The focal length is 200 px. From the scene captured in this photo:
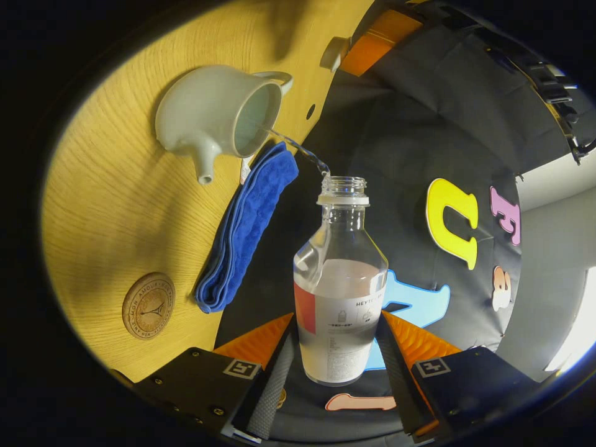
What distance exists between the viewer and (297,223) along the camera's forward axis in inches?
18.96

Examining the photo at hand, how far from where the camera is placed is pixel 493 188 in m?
0.54

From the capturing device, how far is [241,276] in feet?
1.05

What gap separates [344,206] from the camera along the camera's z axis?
97 mm

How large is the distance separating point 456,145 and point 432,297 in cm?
65.0

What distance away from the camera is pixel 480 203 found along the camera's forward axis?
1.795 feet

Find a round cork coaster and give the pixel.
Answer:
(148, 305)

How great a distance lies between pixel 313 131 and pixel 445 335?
35.44 inches

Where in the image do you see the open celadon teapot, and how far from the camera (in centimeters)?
(218, 117), 7.4 centimeters

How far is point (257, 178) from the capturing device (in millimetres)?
286

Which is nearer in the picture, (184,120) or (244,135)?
(184,120)

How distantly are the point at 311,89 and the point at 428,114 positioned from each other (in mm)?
518

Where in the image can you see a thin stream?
(297,148)

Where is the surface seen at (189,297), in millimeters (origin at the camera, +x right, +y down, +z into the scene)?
(-145, 103, 214)

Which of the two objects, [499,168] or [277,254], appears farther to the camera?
[499,168]

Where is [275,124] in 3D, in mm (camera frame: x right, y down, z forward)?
(-43, -181, 288)

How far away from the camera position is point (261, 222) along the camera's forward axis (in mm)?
359

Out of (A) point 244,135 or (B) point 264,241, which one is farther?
(B) point 264,241

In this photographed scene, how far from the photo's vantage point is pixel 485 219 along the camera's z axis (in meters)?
0.55

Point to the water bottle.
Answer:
(339, 292)

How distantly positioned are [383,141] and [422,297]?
57.2cm

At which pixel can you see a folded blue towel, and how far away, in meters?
[244, 230], 0.298 meters
